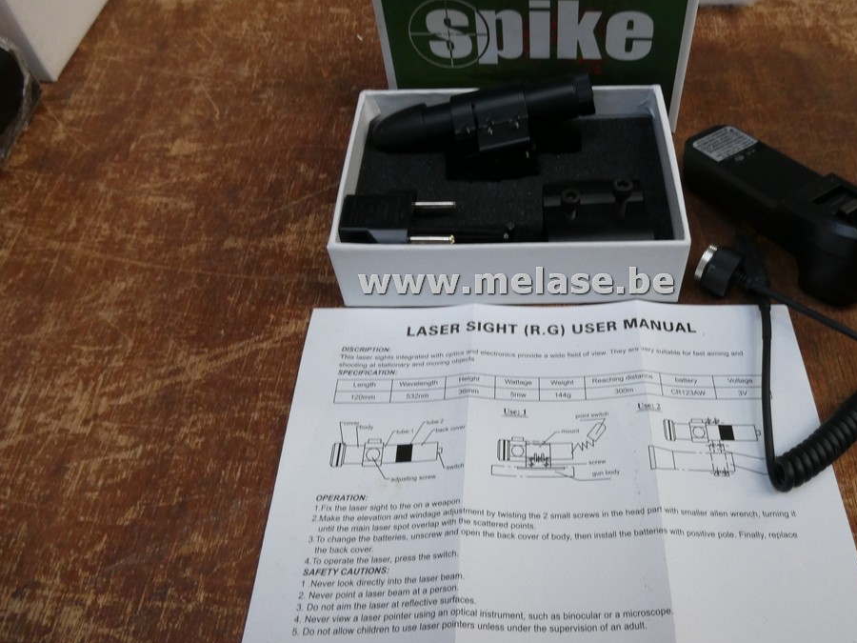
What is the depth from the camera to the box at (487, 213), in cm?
34.3
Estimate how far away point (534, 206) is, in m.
0.323
